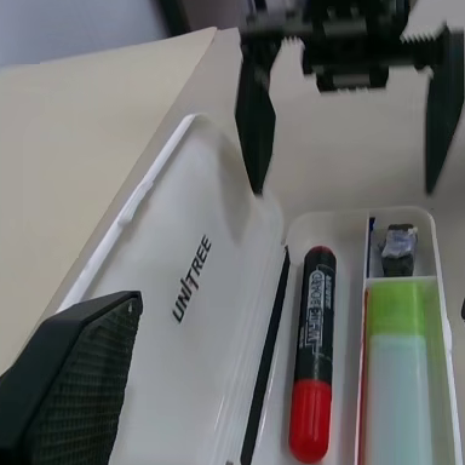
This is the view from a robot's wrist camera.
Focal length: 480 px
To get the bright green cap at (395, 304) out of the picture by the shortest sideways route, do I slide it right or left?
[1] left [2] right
2

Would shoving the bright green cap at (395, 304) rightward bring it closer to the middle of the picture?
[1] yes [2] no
2

